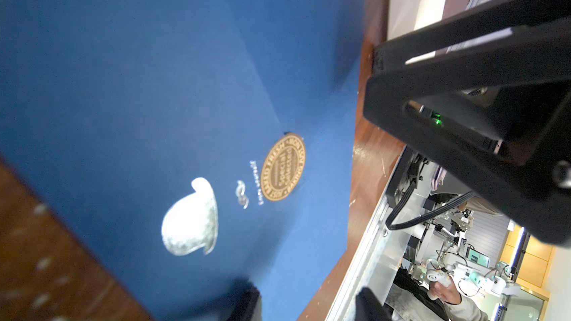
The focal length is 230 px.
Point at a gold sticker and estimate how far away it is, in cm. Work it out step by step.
Pixel: (283, 167)
Edge pixels: (269, 200), (296, 134)
Size in the image = √((296 - 269)² + (200 - 134)²) = 71 px
Physical size ≈ 2.7 cm
Depth = focal length × physical size / size in the image = 230 × 2.7 / 71 = 8.7 cm
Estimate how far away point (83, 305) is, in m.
0.049
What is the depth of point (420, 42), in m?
0.111
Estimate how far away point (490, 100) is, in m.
0.118
